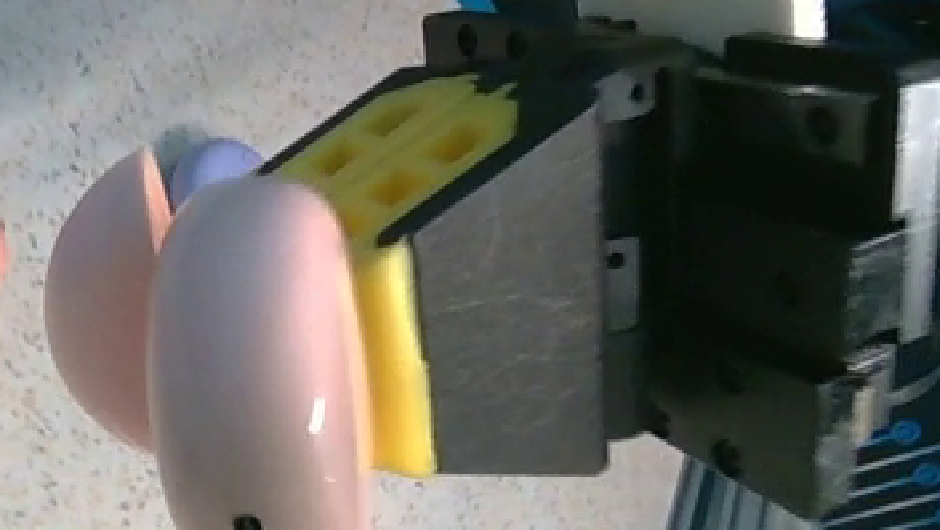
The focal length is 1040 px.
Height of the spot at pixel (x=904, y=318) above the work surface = 22.6cm
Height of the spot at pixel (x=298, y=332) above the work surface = 18.8cm
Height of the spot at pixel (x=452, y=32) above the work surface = 17.1cm
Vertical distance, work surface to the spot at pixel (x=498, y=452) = 17.5cm
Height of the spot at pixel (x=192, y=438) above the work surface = 17.8cm
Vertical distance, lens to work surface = 25.5cm
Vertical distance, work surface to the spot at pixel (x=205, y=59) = 0.0cm
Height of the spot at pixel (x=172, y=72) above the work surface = 0.0cm
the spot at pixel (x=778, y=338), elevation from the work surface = 21.0cm
